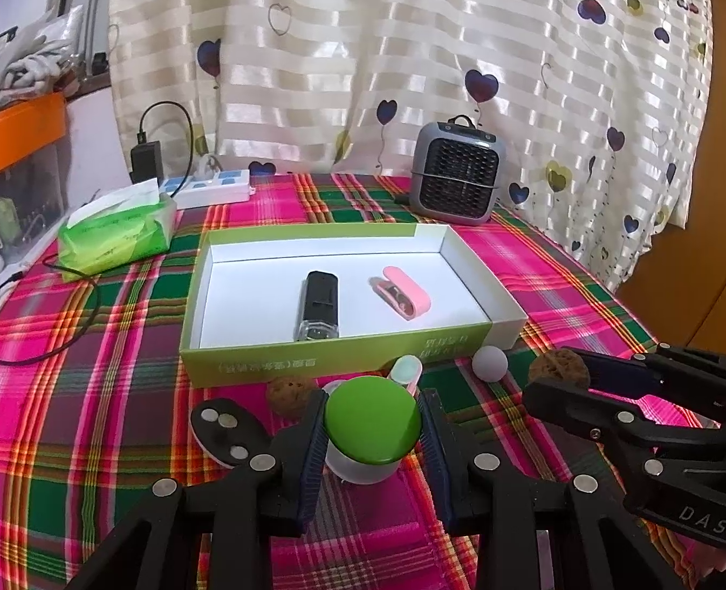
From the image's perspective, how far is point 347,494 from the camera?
0.491ft

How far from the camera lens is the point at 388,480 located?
0.520 ft

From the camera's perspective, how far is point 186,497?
2.46 inches

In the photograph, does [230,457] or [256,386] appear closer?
[230,457]

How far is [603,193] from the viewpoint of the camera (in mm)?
719

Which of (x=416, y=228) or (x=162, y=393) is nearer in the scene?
(x=162, y=393)

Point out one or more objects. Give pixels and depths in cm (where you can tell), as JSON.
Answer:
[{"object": "round green-lidded white jar", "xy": [371, 422], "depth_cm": 10.2}, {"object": "green-walled white tray", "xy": [502, 320]}]

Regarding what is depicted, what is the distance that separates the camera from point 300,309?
0.26m

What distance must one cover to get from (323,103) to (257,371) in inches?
17.60

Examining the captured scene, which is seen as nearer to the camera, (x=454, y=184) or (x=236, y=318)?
(x=236, y=318)

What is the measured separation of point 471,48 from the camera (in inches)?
17.61

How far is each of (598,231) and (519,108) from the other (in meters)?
0.52

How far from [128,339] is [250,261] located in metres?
0.14

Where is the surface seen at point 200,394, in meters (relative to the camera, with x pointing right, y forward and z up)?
(-0.102, 0.184, -0.061)

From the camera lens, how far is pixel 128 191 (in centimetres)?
27.7

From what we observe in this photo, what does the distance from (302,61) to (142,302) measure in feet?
1.34

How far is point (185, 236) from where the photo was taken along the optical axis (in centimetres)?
33.5

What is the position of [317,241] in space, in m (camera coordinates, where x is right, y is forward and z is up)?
(-0.043, 0.311, 0.051)
